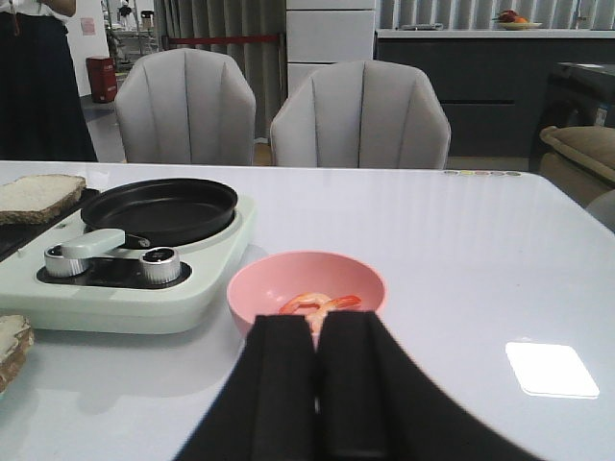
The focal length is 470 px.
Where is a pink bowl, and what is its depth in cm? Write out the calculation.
Pixel: (274, 279)
Edge pixels: (228, 300), (379, 274)
Apparent size = √((379 - 228)² + (300 - 274)²) = 153 px
Real size ≈ 13.2 cm
Depth = focal length × real size / apparent size = 470 × 13.2 / 153 = 40.5 cm
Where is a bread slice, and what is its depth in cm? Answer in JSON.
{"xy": [33, 199], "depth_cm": 55.6}
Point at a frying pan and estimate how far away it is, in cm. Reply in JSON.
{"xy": [174, 211], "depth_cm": 55.7}
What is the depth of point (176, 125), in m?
1.781
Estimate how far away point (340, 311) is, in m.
0.110
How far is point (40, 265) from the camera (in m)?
0.429
